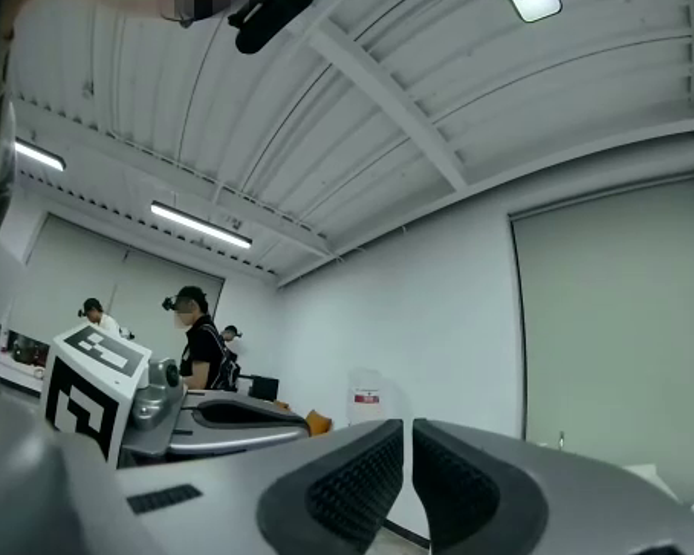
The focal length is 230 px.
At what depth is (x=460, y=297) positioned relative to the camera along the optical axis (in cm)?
148.2

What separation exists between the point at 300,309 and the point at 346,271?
3.818ft

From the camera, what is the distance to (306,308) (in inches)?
135.68

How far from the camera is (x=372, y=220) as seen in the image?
7.968 ft

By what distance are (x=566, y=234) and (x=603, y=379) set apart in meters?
0.986

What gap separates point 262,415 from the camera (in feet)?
0.570

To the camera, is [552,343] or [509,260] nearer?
[552,343]

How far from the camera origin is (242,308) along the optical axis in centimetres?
403.5

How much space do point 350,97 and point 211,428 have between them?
1771 mm

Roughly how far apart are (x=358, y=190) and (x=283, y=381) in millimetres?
2865

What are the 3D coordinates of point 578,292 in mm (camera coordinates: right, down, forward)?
(1376, 50, 956)

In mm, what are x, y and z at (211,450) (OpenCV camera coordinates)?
(-94, 106, 122)

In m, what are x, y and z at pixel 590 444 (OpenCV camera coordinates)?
(1.250, 0.878, 0.589)

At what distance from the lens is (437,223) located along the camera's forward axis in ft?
6.320

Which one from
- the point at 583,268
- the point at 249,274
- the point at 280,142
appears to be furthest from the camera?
the point at 249,274

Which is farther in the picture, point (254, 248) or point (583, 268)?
point (254, 248)

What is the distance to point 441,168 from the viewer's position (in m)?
1.500

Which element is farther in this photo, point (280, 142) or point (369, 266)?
point (369, 266)

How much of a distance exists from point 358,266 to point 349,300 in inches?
15.89

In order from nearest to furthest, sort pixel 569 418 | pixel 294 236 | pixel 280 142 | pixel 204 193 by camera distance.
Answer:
pixel 569 418, pixel 280 142, pixel 204 193, pixel 294 236

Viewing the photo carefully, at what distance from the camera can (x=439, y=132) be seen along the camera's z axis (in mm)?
1426

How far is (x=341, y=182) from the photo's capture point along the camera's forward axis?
6.840 feet

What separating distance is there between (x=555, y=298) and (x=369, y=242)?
1996 millimetres
